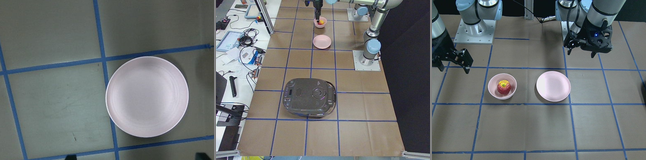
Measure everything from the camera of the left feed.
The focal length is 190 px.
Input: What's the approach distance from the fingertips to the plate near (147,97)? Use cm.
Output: 32.5
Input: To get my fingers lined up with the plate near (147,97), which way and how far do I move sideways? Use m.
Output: right 0.058
